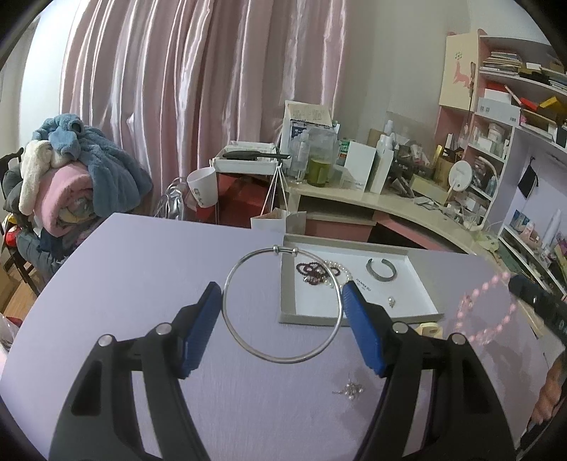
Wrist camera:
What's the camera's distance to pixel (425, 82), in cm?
Roughly 83.7 centimeters from the viewpoint.

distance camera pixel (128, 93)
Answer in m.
Looks like 0.736 meters.

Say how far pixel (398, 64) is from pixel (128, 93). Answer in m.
Just about 1.448 meters.

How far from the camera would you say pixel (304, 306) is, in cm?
32.1 centimeters from the camera.

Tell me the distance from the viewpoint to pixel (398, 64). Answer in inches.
Around 31.3 inches.

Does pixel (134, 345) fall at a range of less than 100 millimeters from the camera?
yes

